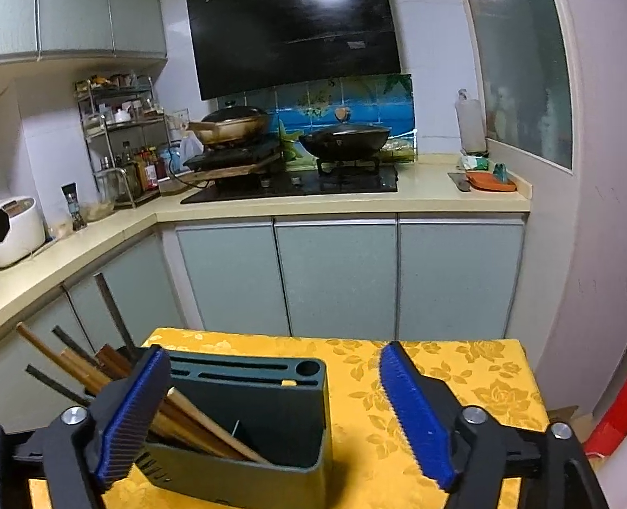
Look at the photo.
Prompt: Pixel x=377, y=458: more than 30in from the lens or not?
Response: no

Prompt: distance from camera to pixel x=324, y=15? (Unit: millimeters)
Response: 1040mm

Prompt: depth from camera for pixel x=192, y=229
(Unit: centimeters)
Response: 106.0cm

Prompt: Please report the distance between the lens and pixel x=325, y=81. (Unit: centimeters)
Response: 127.3cm

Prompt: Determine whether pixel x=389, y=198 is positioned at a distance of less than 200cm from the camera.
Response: yes

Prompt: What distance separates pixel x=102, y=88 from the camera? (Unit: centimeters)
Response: 104.9cm

